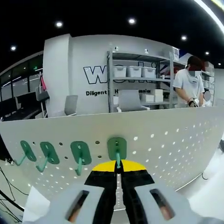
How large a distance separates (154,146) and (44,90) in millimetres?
2486

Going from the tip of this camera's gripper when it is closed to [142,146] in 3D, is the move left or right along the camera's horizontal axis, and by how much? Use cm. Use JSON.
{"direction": "right", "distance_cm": 4.2}

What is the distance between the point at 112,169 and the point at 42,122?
0.340ft

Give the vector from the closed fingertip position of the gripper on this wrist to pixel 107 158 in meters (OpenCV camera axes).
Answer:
(-0.011, 0.014, 0.010)

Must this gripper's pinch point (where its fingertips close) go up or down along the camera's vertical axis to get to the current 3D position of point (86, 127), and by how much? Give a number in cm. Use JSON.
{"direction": "up", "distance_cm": 3.5}

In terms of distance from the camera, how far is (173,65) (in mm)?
2283

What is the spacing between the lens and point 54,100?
2122mm

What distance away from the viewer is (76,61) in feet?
7.129

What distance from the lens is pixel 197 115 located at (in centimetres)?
13.7

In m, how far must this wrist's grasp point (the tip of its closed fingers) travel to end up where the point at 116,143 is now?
0.013

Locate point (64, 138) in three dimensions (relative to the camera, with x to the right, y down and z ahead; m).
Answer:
(-0.063, 0.034, 0.116)

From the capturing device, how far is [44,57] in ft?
5.781

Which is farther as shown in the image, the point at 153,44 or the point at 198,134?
the point at 153,44

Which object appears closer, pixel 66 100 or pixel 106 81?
pixel 66 100

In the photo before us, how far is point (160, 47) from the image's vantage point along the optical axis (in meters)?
2.326

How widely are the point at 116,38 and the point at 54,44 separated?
5.446 feet

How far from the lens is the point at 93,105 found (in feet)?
8.445

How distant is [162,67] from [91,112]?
8.017 ft

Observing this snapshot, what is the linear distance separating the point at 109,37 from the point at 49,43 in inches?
63.23

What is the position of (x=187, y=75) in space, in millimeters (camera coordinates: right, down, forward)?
(1055, -523, 1024)

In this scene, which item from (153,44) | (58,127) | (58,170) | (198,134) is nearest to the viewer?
(58,127)

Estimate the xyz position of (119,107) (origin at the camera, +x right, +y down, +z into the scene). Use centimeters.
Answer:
(16.1, -9.3, 206.1)

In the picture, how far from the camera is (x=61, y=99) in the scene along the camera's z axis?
214.9cm

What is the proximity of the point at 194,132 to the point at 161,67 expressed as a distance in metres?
2.978

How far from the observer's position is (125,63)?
7.736ft

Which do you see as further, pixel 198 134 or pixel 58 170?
pixel 198 134

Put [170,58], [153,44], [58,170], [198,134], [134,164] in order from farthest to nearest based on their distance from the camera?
1. [153,44]
2. [170,58]
3. [198,134]
4. [58,170]
5. [134,164]
